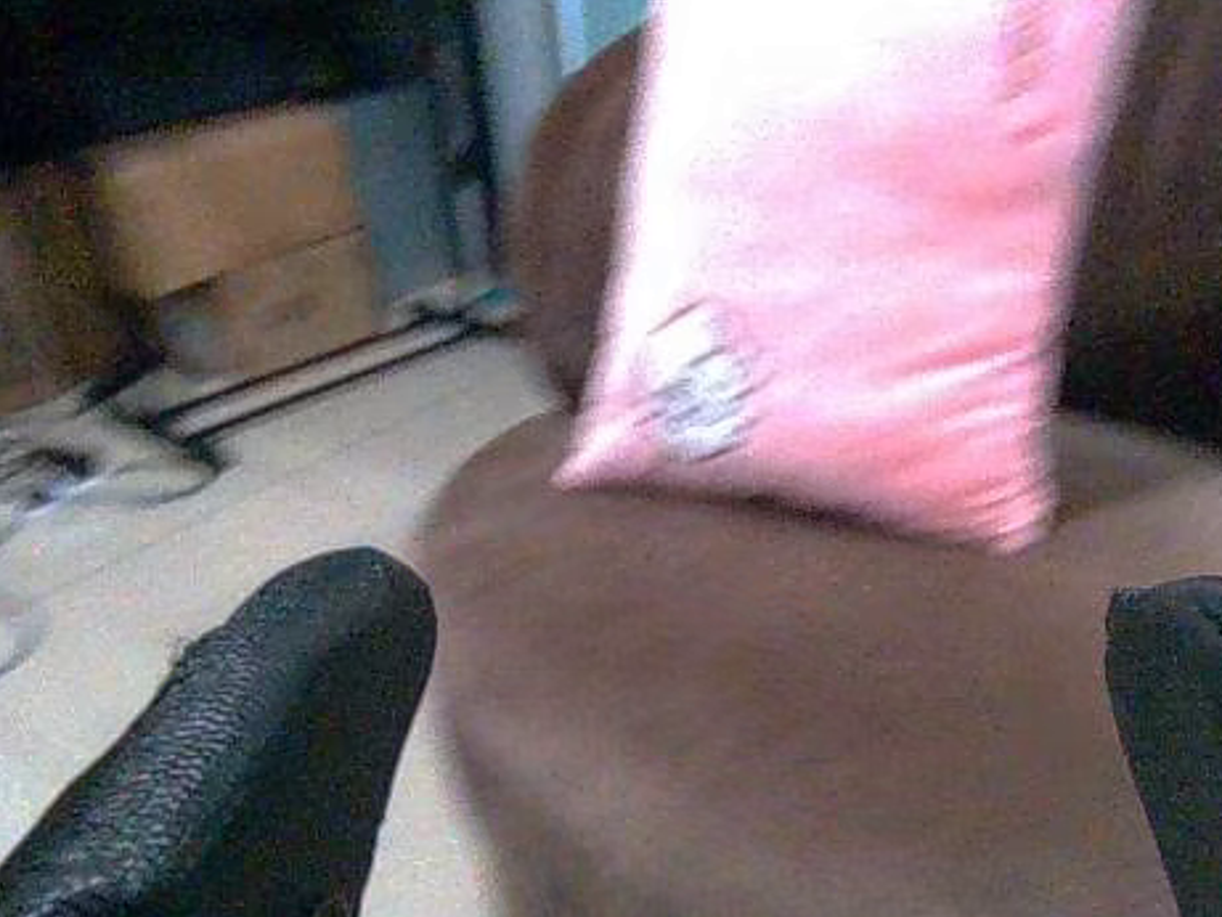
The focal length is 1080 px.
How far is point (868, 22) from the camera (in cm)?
54.3
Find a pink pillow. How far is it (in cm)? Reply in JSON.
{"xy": [868, 202], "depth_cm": 55.2}
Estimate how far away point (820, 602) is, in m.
0.551
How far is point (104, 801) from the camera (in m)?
0.062
